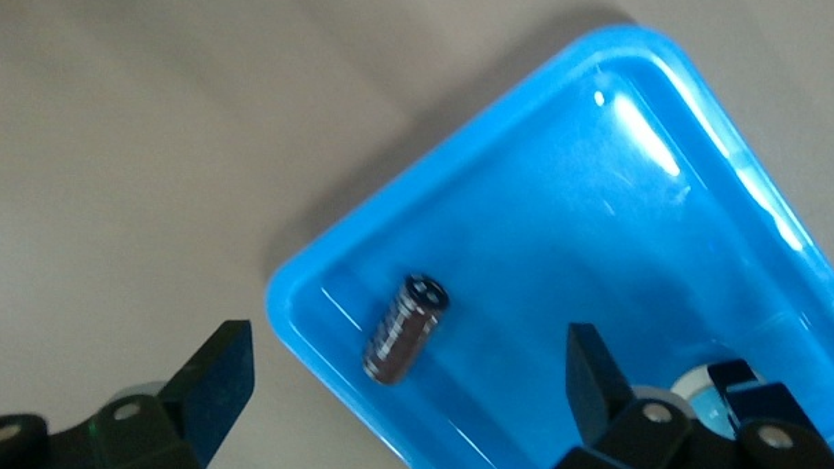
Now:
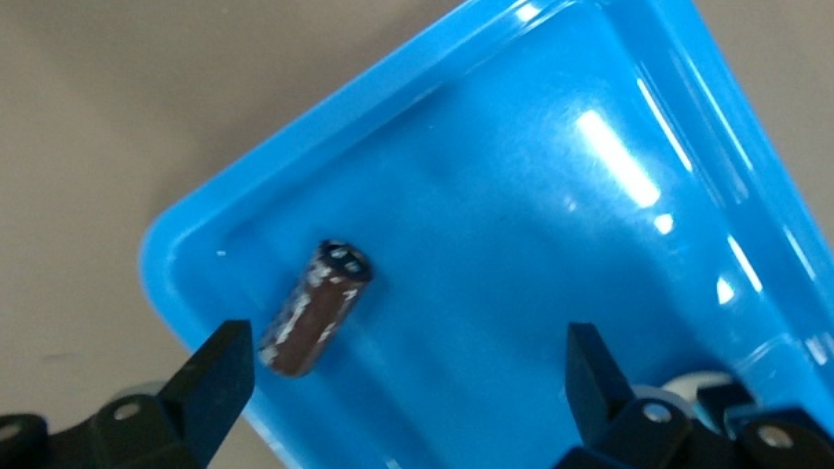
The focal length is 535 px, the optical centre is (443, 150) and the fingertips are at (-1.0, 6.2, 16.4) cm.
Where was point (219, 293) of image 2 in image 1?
[327, 323]
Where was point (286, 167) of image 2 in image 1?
[377, 227]
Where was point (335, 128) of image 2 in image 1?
[414, 196]
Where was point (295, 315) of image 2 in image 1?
[390, 338]
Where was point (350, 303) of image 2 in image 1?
[433, 326]
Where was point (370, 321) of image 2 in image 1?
[449, 337]
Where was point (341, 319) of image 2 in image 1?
[427, 338]
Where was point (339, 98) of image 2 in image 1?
[416, 172]
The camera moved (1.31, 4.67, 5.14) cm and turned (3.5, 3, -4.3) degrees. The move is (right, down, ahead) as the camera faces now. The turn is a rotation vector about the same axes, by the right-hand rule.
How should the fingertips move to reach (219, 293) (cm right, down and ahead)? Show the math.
In image 1: (327, 323)
Lens distortion: small
With the camera's turn undone = (327, 323) rotated by (-3.5, -3, 4.3) degrees = (280, 352)
Parallax in x = 280 - 219 = 61 px
Pixels from centre = 280 - 443 = -163 px
Depth = (focal length * move right - pixels from centre * move ahead) / parallax = (535 * 1.31 - (-163) * 5.14) / 61 = (700.85 - (-837.82)) / 61 = 1538.67 / 61 = 25.2 cm
Right of the camera = (x - centre x) * depth / focal length = (219 - 443) * 25.2 / 535 = -10.6 cm
Down from the camera = (y - centre y) * depth / focal length = (293 - 150) * 25.2 / 535 = 6.7 cm
Offset = (right, down, depth) - fingertips = (-10.6, 6.7, 25.2) - (-1.0, 6.2, 16.4) = (-9.6, 0.5, 8.8) cm
Between the fingers? no
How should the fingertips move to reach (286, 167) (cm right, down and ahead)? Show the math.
In image 1: (377, 227)
Lens distortion: small
With the camera's turn undone = (377, 227) rotated by (-3.5, -3, 4.3) degrees = (341, 255)
Parallax in y = 255 - 167 = 88 px
Pixels from centre = 255 - 150 = 105 px
Depth = (focal length * move down - pixels from centre * move ahead) / parallax = (535 * 4.67 - 105 * 5.14) / 88 = (2498.45 - 539.7) / 88 = 1958.75 / 88 = 22.3 cm
Right of the camera = (x - centre x) * depth / focal length = (286 - 443) * 22.3 / 535 = -6.5 cm
Down from the camera = (y - centre y) * depth / focal length = (167 - 150) * 22.3 / 535 = 0.7 cm
Offset = (right, down, depth) - fingertips = (-6.5, 0.7, 22.3) - (-1.0, 6.2, 16.4) = (-5.5, -5.5, 5.9) cm
Between the fingers? no
